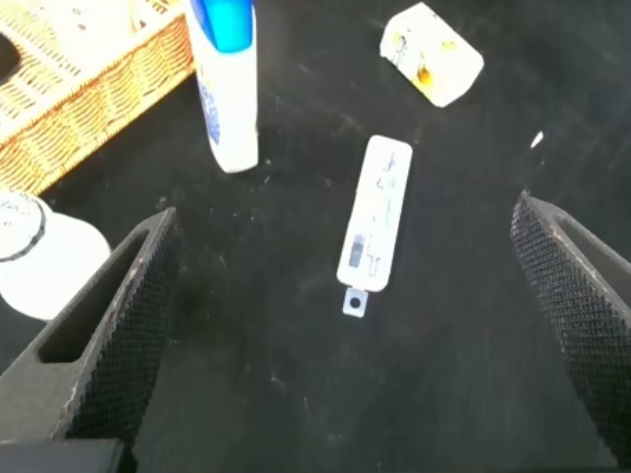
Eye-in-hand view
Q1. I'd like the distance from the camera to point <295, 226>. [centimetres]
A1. 33.3 centimetres

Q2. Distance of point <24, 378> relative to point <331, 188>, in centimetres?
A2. 29.0 centimetres

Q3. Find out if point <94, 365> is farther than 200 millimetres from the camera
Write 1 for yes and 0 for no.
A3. 0

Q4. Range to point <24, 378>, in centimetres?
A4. 7.1 centimetres

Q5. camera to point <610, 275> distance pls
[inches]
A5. 3.5 inches

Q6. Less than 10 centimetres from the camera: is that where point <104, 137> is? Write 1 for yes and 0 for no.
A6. 0

